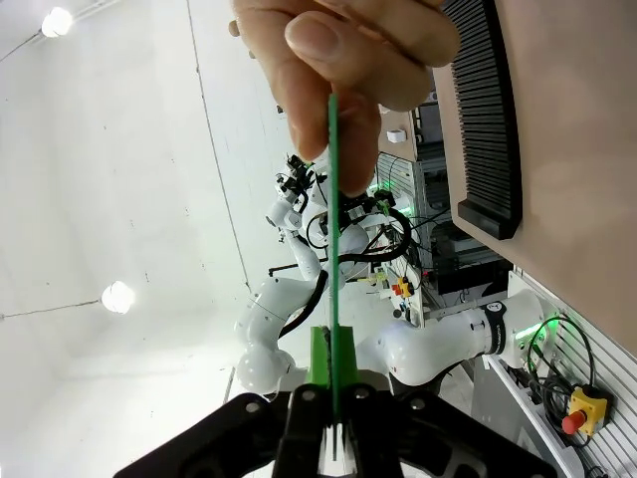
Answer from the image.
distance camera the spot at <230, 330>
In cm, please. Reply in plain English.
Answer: 465 centimetres.
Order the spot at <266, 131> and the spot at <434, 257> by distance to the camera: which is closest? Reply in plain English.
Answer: the spot at <434, 257>
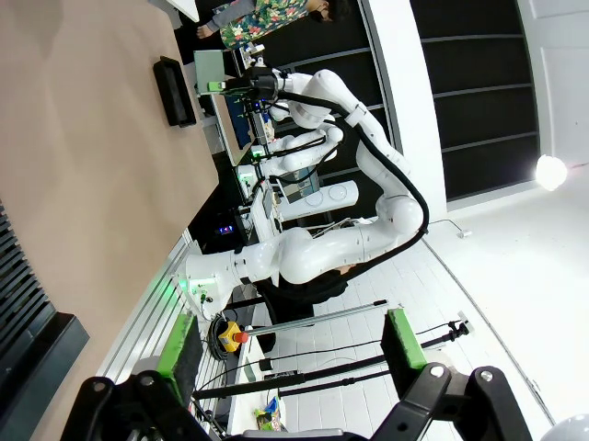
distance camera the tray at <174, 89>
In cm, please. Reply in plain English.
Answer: 78 centimetres.
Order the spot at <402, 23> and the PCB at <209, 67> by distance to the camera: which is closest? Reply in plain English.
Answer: the PCB at <209, 67>
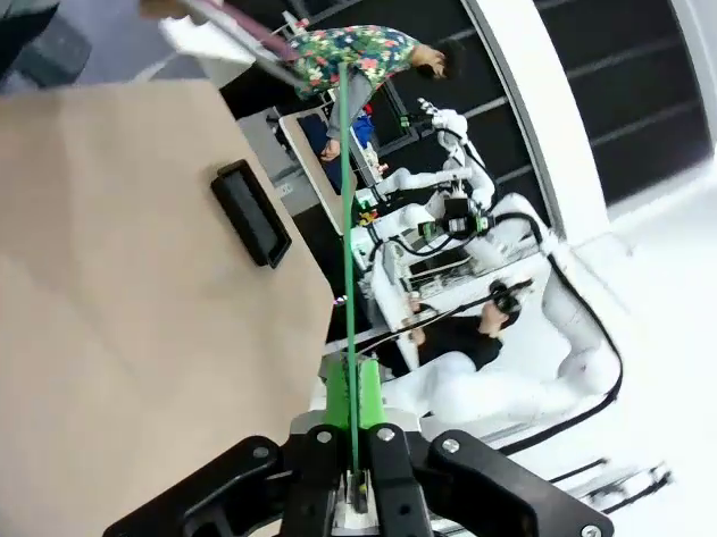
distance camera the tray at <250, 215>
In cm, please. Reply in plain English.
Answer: 71 centimetres.
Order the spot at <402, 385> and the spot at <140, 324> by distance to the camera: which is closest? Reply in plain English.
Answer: the spot at <140, 324>
